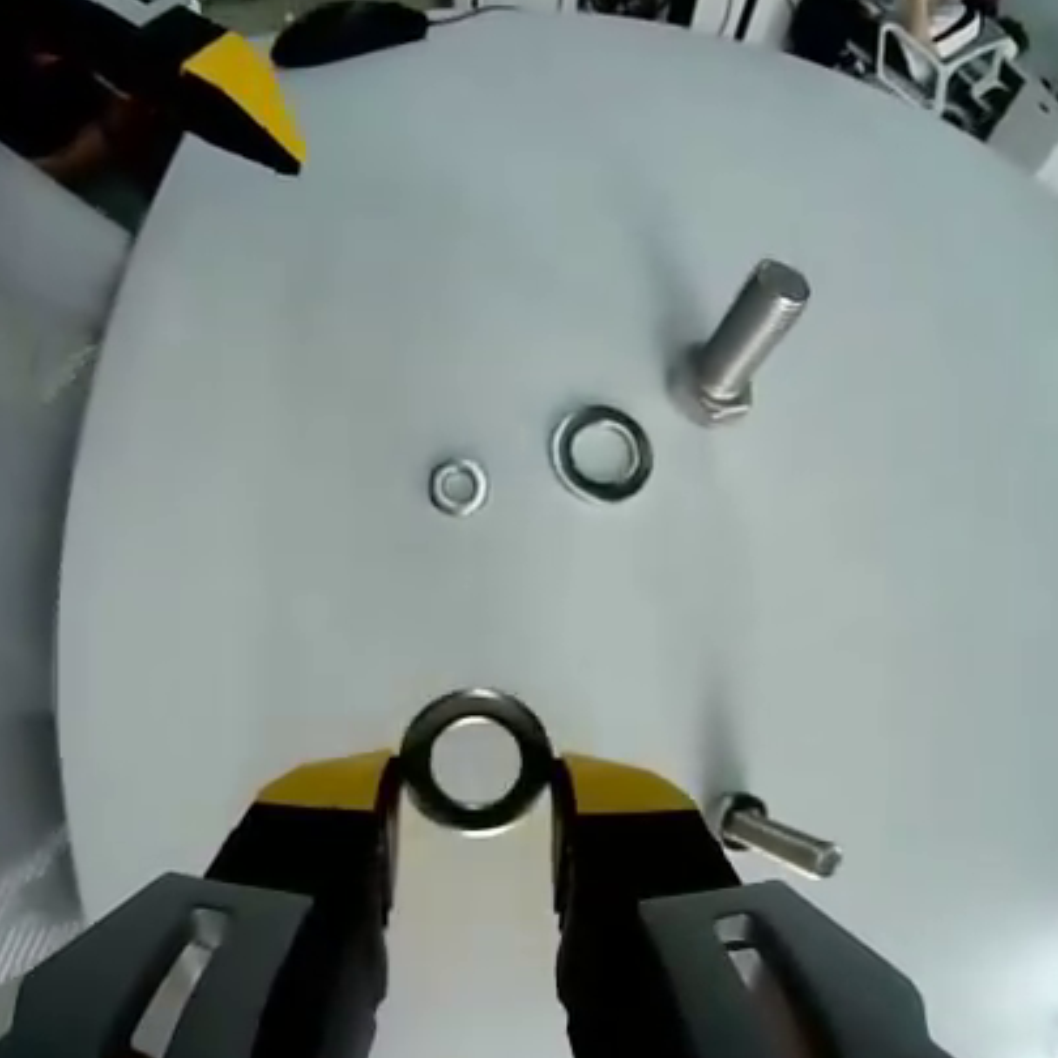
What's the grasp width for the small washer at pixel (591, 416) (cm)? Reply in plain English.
Probably around 3.3 centimeters.
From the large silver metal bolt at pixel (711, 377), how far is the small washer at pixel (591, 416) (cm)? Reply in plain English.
About 4.4 centimeters apart.
